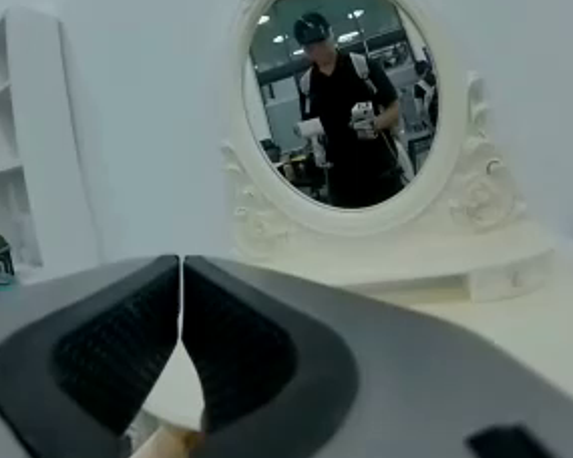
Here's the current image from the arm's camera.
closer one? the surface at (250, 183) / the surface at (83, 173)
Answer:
The surface at (250, 183)
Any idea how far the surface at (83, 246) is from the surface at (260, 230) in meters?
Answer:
Around 0.726 metres
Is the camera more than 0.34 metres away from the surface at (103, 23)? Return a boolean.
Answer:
True
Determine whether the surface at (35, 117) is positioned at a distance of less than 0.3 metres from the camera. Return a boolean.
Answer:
False
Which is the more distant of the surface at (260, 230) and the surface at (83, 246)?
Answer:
The surface at (83, 246)
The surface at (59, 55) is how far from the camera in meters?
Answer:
Around 0.835 metres
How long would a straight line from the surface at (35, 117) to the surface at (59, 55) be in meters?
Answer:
Around 0.314 metres
